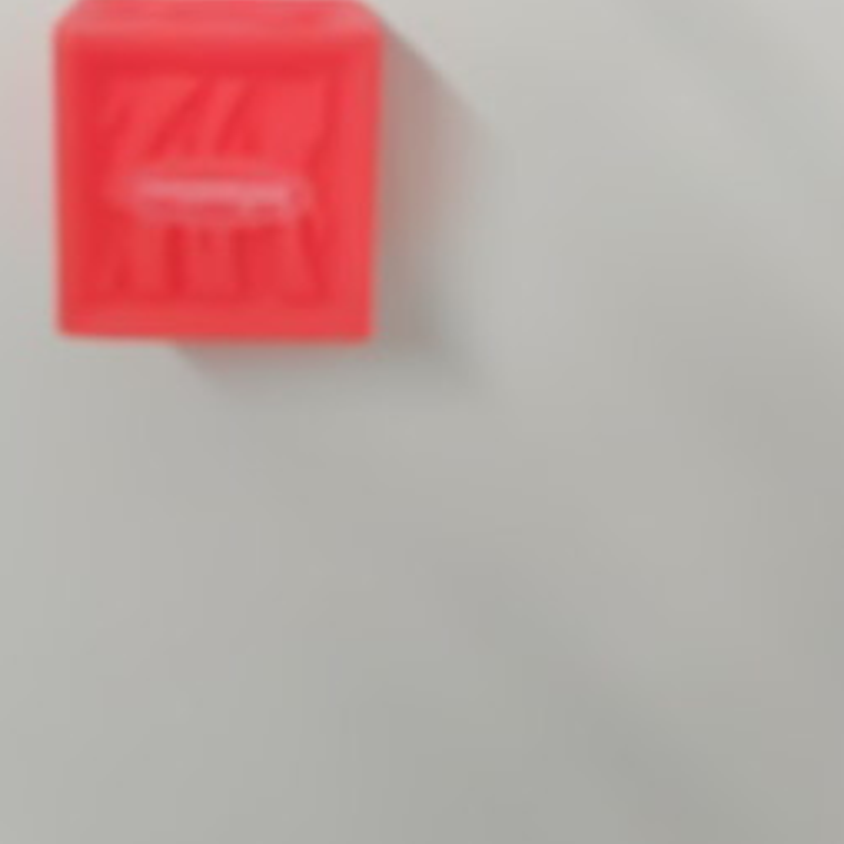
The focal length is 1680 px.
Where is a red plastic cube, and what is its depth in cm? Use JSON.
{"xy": [217, 117], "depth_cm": 27.6}
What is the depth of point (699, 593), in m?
0.352
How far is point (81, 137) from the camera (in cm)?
27.5
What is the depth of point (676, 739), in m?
0.361
